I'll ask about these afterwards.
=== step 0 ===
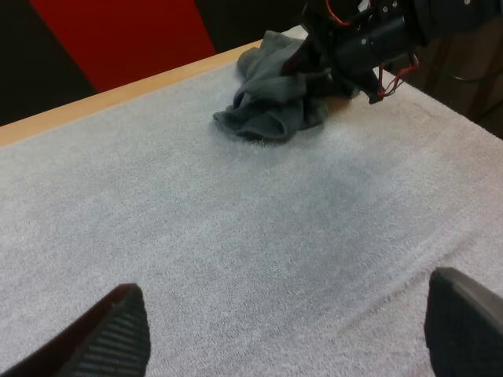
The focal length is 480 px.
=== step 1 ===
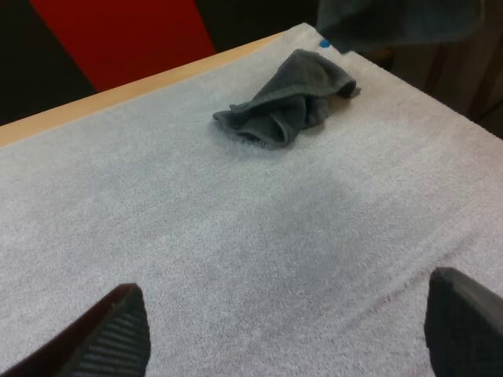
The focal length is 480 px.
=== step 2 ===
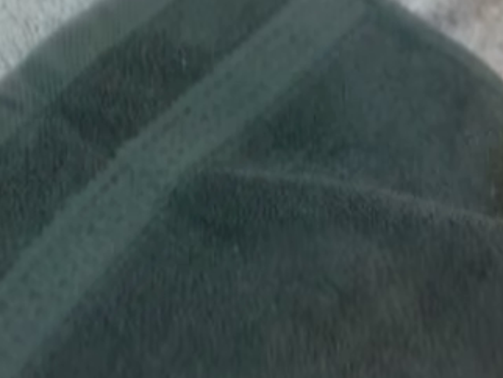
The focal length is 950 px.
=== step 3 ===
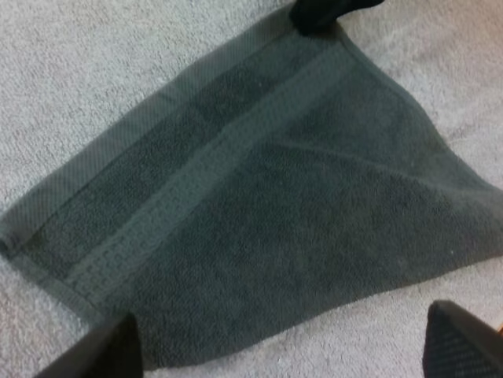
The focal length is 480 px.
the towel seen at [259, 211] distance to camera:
31 centimetres
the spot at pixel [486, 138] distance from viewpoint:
41 centimetres
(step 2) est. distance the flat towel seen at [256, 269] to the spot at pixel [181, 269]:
3 centimetres
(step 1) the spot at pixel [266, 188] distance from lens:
59 centimetres
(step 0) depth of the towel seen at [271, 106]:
61 centimetres
